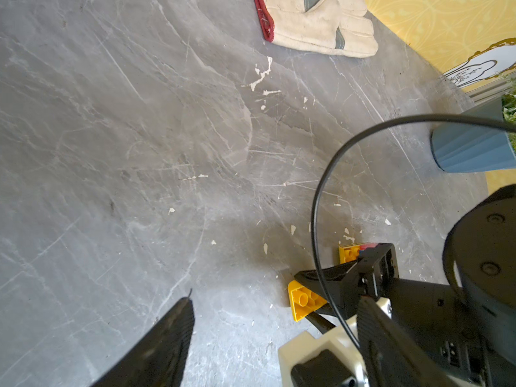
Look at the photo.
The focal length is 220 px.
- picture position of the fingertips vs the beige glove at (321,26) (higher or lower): lower
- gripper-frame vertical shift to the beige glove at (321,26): up by 145 millimeters
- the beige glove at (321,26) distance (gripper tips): 377 millimeters
